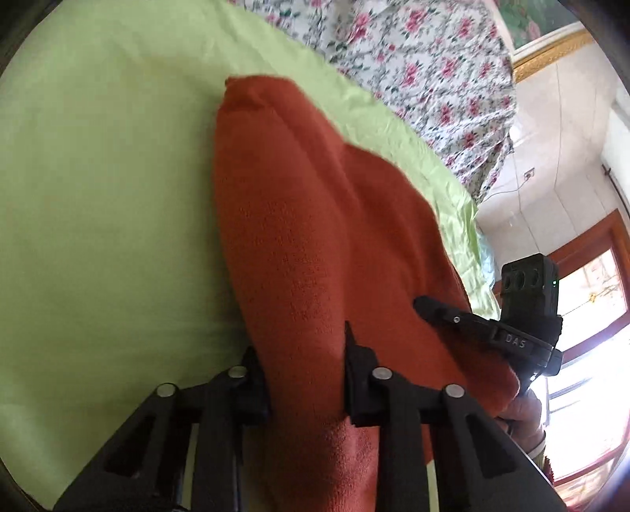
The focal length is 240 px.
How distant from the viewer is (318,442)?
2.69 inches

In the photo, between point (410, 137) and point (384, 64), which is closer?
point (384, 64)

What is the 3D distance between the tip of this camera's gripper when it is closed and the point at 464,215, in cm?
68.0

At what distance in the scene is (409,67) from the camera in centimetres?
30.5

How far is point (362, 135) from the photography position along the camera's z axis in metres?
0.265

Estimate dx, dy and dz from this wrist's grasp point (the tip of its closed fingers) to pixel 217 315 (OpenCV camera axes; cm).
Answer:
(-5.0, -0.8, -1.3)

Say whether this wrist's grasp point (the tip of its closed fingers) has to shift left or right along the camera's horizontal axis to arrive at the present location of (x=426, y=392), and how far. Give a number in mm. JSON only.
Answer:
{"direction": "right", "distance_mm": 40}

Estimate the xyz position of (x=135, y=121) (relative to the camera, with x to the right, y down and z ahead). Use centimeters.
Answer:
(-13.7, -10.9, 12.3)

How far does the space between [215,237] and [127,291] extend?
0.060 metres

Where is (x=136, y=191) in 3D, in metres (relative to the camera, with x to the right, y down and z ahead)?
(-0.106, -0.044, 0.112)

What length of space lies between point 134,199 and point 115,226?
0.022 meters

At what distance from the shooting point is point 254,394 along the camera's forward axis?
0.235ft

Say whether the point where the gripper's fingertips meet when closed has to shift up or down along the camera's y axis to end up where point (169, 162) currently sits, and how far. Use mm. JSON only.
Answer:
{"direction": "up", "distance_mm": 104}

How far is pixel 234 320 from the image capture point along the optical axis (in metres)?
0.123

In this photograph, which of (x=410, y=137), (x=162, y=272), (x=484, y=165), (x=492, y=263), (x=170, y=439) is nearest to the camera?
(x=170, y=439)

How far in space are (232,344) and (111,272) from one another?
7.4 centimetres

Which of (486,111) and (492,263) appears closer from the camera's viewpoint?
(486,111)

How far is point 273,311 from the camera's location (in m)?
0.091

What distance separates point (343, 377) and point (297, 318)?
1.15 inches

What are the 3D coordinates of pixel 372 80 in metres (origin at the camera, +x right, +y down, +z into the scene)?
(0.104, -0.320, 0.325)

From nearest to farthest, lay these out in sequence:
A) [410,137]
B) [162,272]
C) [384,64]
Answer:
1. [162,272]
2. [384,64]
3. [410,137]

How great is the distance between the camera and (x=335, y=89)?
245mm

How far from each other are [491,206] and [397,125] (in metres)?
1.511

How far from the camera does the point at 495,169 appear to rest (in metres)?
0.606

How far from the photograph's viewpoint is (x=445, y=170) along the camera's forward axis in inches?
20.74

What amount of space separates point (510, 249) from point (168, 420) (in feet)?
7.721
